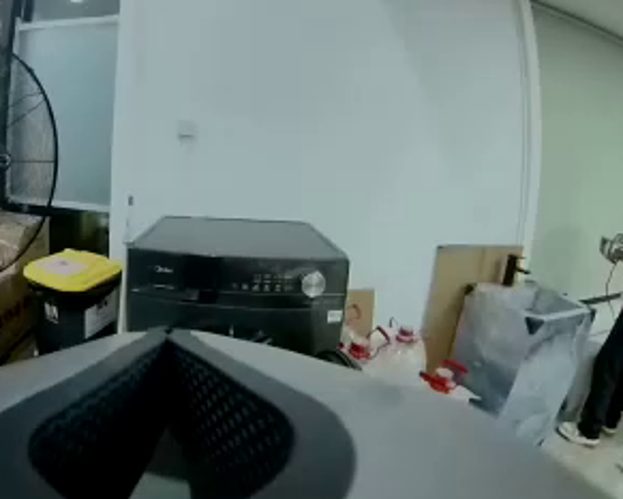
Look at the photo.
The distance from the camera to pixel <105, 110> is 5.0ft.
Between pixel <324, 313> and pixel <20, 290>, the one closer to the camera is pixel <324, 313>.
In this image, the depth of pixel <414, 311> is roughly 6.7ft.
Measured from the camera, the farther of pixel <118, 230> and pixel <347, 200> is pixel <347, 200>.
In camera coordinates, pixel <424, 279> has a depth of 6.5ft.
